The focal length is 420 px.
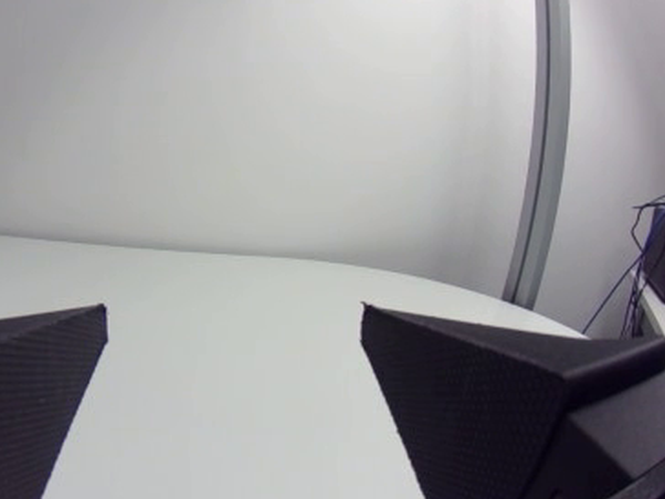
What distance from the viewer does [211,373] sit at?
39.7cm

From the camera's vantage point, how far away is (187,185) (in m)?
0.739

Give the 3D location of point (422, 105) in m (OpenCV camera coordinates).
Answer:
(0.194, -0.286, 0.804)

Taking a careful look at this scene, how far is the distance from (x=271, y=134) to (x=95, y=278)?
407mm

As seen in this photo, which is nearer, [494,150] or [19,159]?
[19,159]

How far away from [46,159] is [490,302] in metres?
0.867

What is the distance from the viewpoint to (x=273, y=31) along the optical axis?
68.9 centimetres

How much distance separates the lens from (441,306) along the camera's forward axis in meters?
0.660

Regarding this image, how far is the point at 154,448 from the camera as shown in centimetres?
27.9

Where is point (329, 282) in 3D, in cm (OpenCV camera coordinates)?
(-0.4, 5.5, 70.3)

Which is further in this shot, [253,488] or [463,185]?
[463,185]

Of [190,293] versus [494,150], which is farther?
[494,150]

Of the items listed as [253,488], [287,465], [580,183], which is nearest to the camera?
[253,488]

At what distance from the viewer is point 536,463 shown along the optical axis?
5.4 cm

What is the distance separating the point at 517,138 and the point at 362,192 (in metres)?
0.409

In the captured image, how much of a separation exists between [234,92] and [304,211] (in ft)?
0.865

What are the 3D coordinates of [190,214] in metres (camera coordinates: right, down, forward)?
(-0.268, -0.065, 0.758)

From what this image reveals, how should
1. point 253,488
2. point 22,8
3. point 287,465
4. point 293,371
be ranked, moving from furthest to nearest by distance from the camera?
point 22,8
point 293,371
point 287,465
point 253,488

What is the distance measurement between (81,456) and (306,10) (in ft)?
2.521

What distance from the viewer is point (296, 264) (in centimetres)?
77.3

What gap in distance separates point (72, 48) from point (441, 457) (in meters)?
0.830

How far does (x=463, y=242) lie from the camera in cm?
92.6

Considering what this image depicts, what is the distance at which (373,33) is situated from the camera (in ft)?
2.414
